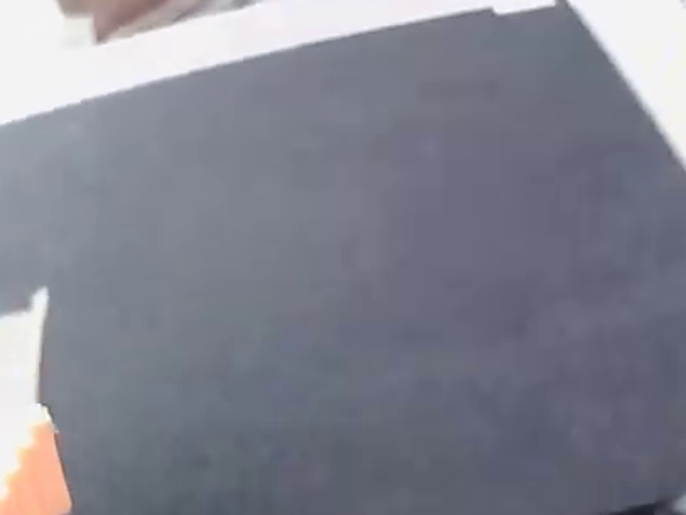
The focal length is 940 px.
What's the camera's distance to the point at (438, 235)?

0.656m

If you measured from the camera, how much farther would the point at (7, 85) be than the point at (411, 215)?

0.399m

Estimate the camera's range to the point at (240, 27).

1.048m

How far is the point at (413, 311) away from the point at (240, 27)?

0.565m

